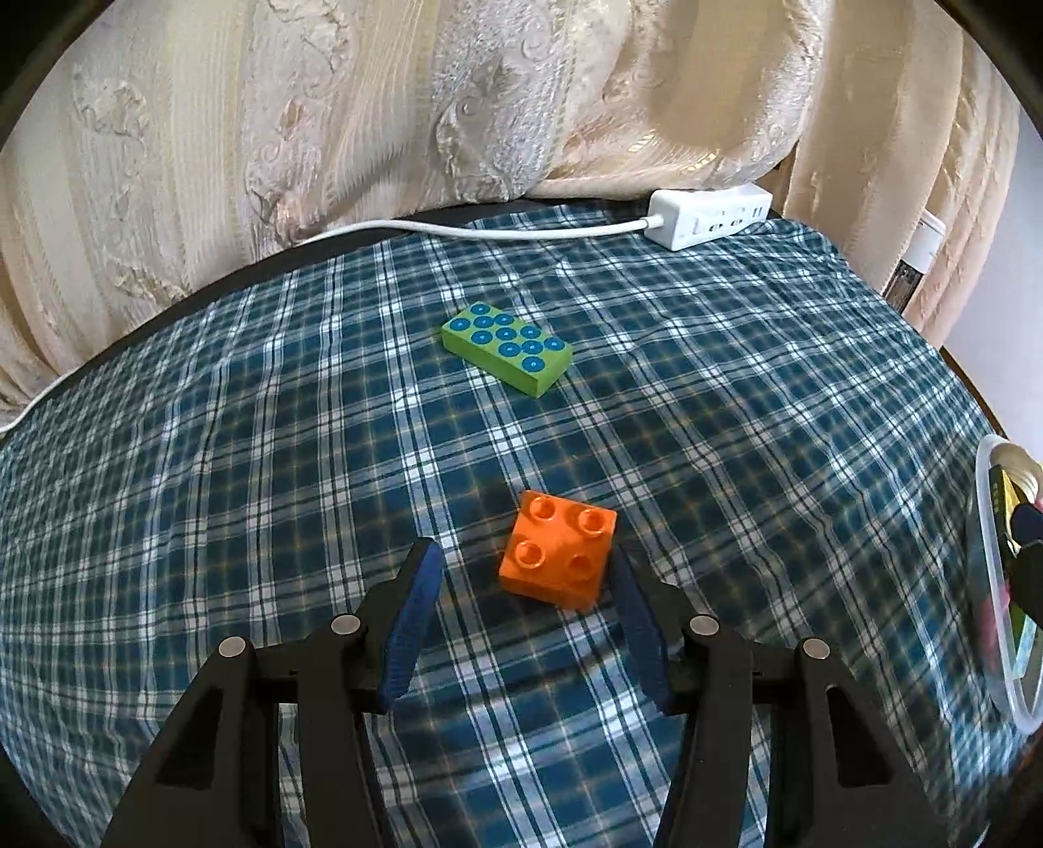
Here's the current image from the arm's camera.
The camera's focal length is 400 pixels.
Is it correct to say that the white power strip sits nearer to the camera than the orange brick at (560, 558)? Answer: No.
If the photo were rotated 360 degrees, which side would the white power strip end up on, left or right? Answer: Right.
For someone behind the camera facing the same way, is the white power strip on their right-hand side? Answer: Yes.
